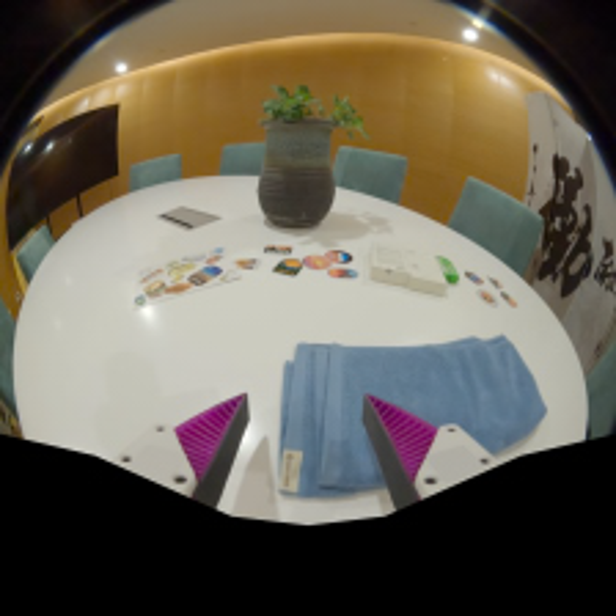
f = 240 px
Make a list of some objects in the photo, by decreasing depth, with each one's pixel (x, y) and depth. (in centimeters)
1. teal chair: [237, 160], 152.6 cm
2. teal chair: [144, 174], 138.3 cm
3. teal chair: [380, 174], 124.7 cm
4. gray notebook: [188, 218], 67.4 cm
5. dark ceramic vase: [295, 182], 49.9 cm
6. colorful round sticker: [336, 257], 49.0 cm
7. colorful round sticker: [317, 262], 46.6 cm
8. green plastic object: [449, 270], 44.6 cm
9. white box: [416, 270], 41.6 cm
10. sticker sheet: [158, 284], 38.9 cm
11. green leafy plant: [298, 105], 38.2 cm
12. blue towel: [306, 375], 24.8 cm
13. blue towel: [485, 389], 23.0 cm

